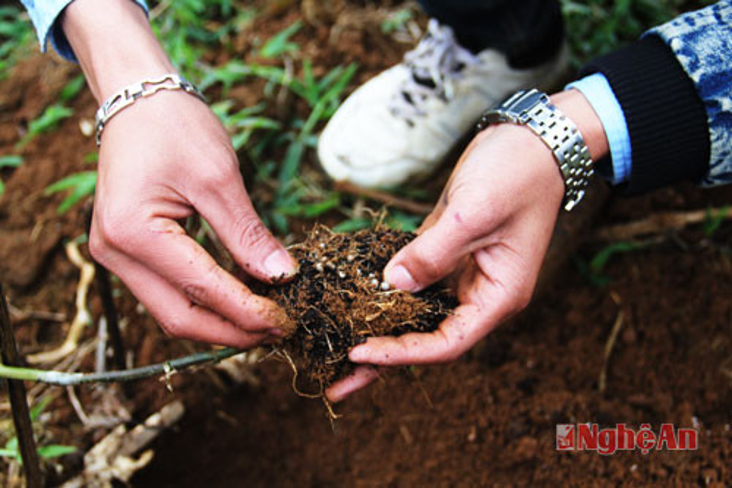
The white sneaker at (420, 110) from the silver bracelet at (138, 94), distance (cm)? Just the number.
28
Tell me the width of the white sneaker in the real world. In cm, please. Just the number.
9
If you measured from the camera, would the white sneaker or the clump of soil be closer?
clump of soil
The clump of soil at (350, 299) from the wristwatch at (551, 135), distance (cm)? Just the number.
15
